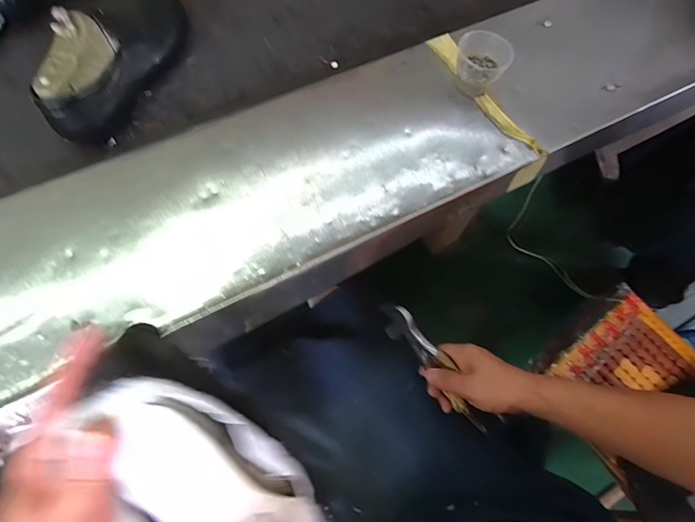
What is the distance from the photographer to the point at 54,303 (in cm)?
36.8

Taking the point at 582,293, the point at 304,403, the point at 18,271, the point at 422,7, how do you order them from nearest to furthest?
the point at 18,271 < the point at 304,403 < the point at 422,7 < the point at 582,293

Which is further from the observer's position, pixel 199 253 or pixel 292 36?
pixel 292 36

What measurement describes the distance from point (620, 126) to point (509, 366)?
0.49 metres

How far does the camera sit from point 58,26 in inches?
16.12

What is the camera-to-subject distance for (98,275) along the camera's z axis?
1.242ft

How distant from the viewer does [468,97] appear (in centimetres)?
47.5

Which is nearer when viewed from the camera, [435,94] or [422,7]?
[435,94]

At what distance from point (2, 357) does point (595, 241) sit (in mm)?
1232

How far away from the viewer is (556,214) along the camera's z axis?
1.11m

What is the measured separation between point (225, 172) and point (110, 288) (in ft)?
0.56

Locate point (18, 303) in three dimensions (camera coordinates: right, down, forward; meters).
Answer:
(-0.323, 0.041, 0.368)

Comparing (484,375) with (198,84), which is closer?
(484,375)

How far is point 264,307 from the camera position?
39.8cm

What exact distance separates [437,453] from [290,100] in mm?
484

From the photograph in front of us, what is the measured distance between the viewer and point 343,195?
0.43 metres

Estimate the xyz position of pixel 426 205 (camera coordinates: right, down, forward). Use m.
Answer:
(0.088, -0.062, 0.419)

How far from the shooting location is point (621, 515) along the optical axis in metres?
0.62

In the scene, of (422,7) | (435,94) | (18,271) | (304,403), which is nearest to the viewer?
(18,271)

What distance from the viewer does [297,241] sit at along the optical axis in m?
0.41

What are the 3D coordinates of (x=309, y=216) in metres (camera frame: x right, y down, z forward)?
(-0.042, -0.050, 0.416)

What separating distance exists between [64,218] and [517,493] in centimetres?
57.5

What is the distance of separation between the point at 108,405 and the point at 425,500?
37.7cm
